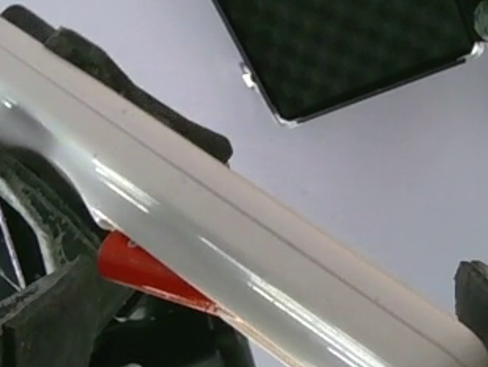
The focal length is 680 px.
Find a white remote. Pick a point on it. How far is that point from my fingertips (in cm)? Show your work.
Where the fingertips would meet: at (274, 270), depth: about 14.9 cm
White remote: at (383, 352), depth: about 10.7 cm
Forward = object depth - fingertip depth = 10.7 - 14.9 = -4.2 cm
Right of the fingertips: about 1.8 cm
Down from the fingertips: about 0.7 cm
Distance = sqrt(forward^2 + right^2 + down^2) = sqrt((-4.2)^2 + 1.8^2 + 0.7^2) = 4.6 cm
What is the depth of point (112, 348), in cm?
31.6
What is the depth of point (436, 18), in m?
0.601
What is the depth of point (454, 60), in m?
0.612
